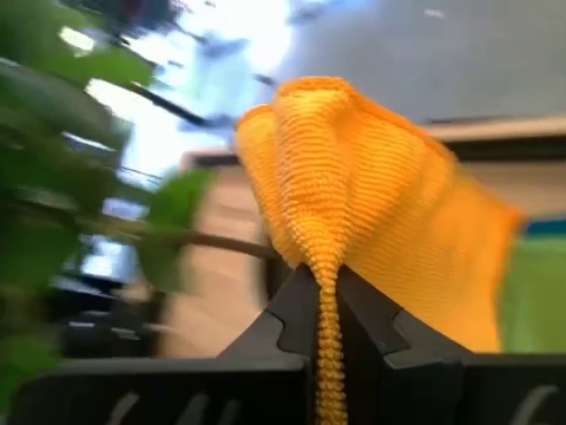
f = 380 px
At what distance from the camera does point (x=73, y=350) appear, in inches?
23.2 inches
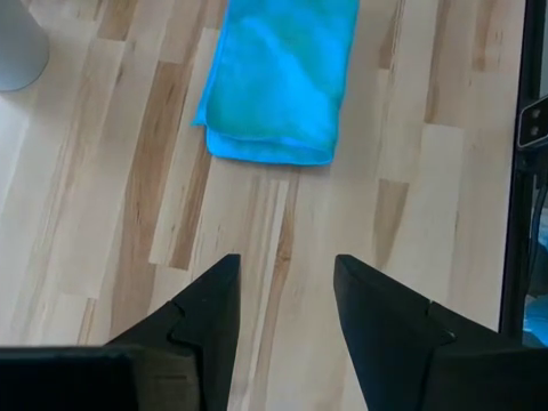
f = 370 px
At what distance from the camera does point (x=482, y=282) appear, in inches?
14.8 inches
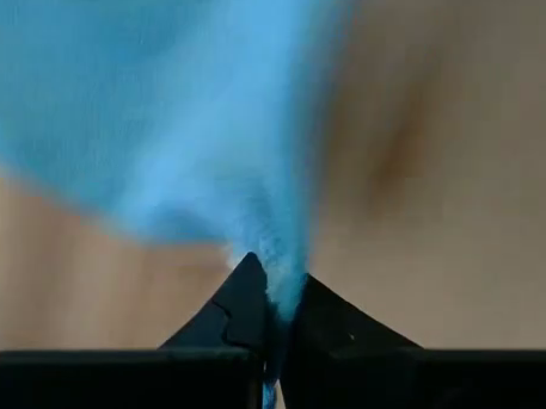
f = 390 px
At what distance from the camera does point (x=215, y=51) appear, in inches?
6.4 inches
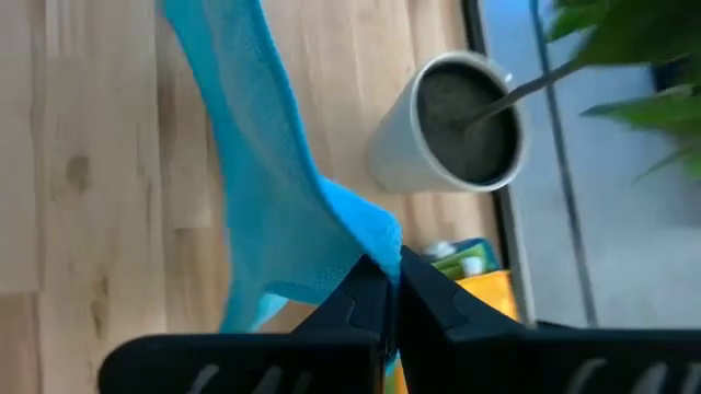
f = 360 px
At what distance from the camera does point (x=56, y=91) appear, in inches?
12.6 inches
